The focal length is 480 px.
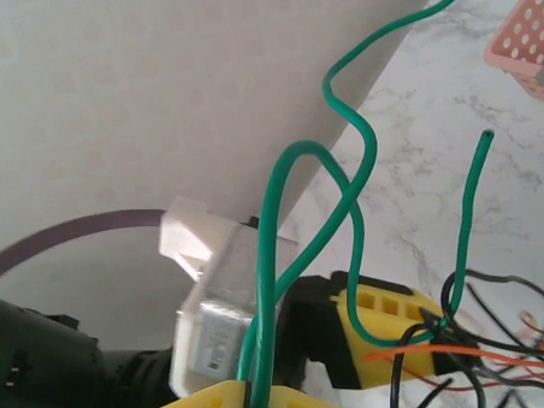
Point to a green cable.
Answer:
(266, 236)

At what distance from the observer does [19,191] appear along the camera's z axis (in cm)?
56.4

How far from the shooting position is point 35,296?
24.36 inches

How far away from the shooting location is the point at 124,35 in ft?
1.819

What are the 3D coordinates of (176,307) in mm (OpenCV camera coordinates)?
(-151, 164, 737)

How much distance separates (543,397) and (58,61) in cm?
57.2

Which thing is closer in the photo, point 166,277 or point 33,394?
point 33,394

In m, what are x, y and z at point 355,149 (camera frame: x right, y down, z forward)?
(0.111, -0.072, 0.646)

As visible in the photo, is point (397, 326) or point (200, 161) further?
point (200, 161)

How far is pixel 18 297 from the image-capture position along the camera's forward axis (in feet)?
1.993

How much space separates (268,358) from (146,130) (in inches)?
22.10

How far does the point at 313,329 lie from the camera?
22.3 centimetres

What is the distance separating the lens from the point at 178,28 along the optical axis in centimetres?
58.2

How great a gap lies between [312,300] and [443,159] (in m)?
0.373

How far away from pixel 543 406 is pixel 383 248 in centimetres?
22.2

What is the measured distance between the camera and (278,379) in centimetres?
18.8

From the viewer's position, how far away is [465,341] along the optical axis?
207 mm

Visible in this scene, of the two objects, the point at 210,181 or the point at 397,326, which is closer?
the point at 397,326
